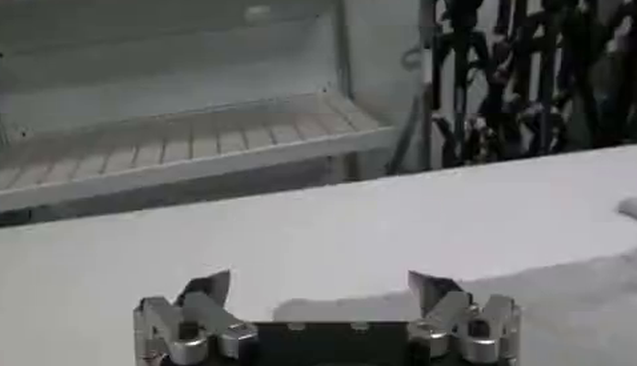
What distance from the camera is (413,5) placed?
2.554 feet

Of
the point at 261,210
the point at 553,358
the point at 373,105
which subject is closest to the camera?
the point at 553,358

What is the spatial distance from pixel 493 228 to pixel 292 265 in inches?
7.78

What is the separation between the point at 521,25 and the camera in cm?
106.6

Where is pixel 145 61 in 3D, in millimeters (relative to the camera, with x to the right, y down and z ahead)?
(-449, -315, 1109)

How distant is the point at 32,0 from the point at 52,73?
174 mm

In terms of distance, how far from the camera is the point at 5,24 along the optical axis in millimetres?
998

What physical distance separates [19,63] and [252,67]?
0.58 m

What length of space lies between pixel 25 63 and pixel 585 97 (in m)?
1.50

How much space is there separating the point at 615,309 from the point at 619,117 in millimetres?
1183

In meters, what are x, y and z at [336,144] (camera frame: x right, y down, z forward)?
(0.035, -0.079, 0.896)

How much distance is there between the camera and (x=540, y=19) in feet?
3.75

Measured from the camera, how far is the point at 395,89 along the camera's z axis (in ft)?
3.01

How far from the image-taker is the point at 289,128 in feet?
3.32

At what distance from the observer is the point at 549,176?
1.736ft

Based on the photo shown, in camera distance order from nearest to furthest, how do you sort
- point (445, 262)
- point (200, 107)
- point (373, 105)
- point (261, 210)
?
point (445, 262) → point (261, 210) → point (373, 105) → point (200, 107)

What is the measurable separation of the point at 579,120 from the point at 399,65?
72.4 centimetres

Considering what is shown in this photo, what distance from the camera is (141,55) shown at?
3.616 ft

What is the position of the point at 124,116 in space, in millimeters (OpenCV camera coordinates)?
(-519, -178, 1142)

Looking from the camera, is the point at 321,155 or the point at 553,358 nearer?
the point at 553,358

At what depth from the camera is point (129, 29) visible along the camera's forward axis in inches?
42.33

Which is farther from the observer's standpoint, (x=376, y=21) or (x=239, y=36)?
(x=239, y=36)

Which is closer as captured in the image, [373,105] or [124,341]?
[124,341]
